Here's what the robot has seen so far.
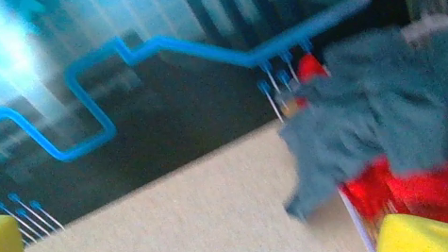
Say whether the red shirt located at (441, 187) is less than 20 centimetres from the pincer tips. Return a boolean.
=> false
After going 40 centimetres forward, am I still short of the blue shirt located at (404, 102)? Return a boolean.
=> false
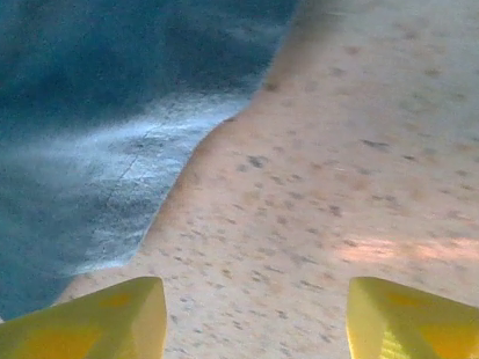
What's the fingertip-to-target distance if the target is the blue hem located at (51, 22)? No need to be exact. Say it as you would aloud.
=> twelve centimetres
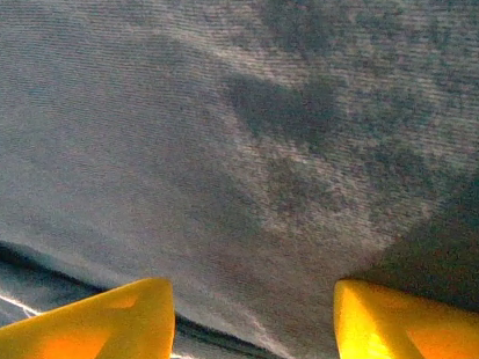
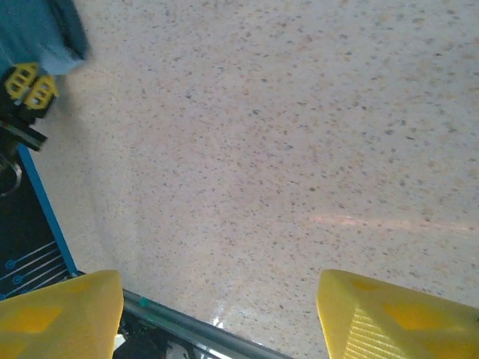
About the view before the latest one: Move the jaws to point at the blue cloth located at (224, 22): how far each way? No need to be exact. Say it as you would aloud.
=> left: one centimetre, up: six centimetres
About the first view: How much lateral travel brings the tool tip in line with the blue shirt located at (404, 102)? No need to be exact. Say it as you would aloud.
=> right: twenty-one centimetres
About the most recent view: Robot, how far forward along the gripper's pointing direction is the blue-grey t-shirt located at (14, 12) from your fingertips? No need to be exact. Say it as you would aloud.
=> thirty-six centimetres
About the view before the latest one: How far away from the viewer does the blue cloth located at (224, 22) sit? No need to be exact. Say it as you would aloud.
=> seven centimetres
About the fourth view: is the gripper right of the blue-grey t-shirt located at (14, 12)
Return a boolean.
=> true
